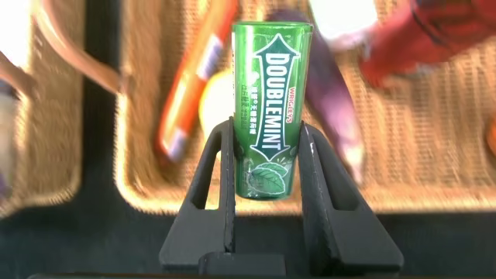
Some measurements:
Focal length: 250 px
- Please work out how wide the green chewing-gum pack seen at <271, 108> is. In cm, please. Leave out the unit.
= 2.8
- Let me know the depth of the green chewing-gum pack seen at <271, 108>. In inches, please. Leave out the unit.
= 4.0
